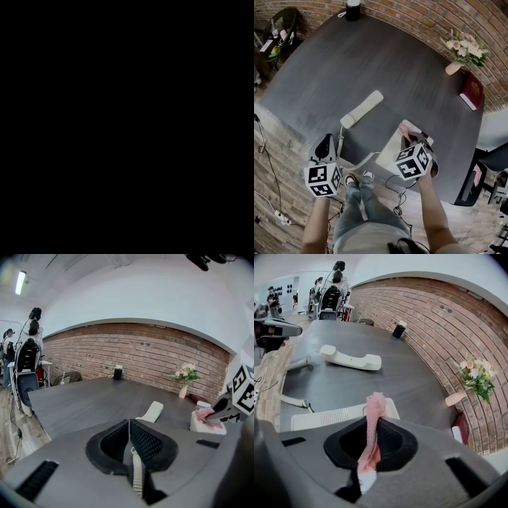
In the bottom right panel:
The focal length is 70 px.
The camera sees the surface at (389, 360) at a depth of 35.7 cm.
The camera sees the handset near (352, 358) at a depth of 23.6 cm.
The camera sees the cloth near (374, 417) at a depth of 8.9 cm.
